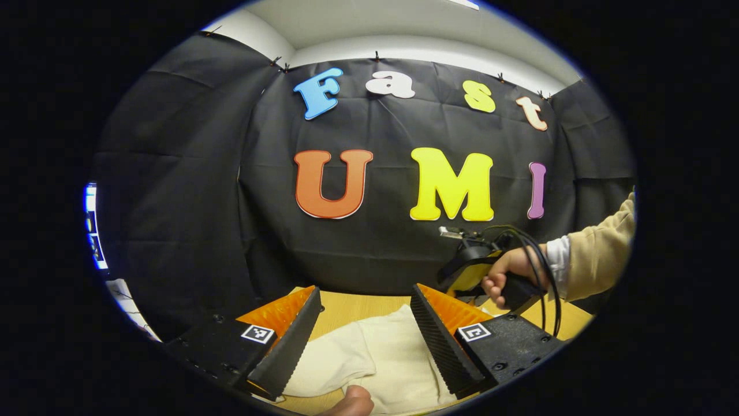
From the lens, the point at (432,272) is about 24.7 in away.
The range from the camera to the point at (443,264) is 24.5 in.
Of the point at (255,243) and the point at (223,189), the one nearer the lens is the point at (223,189).
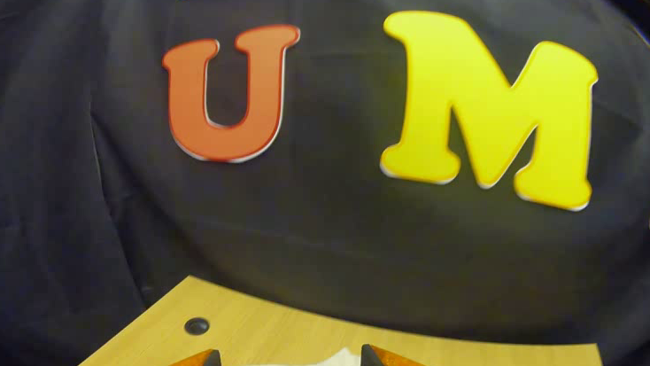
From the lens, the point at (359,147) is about 17.3 in away.
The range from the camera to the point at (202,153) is 20.3 in.
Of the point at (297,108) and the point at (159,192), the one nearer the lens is the point at (297,108).
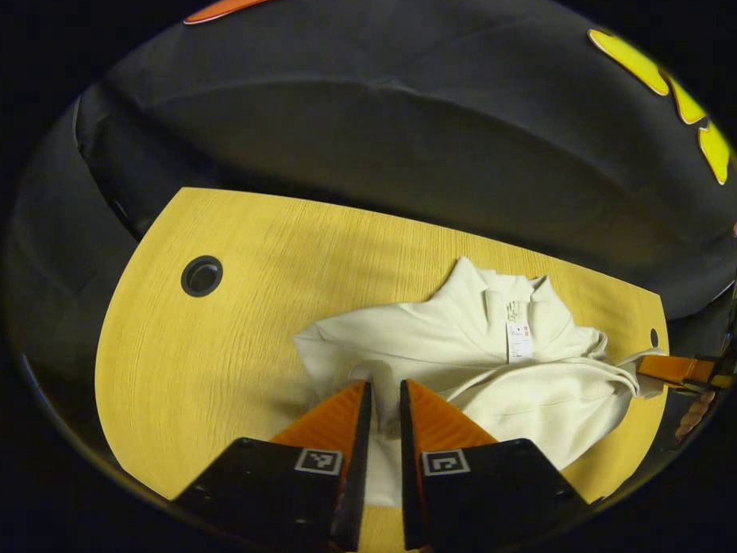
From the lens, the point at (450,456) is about 2.2 in away.
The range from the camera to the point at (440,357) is 9.1 in.
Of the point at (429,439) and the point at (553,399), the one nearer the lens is the point at (429,439).
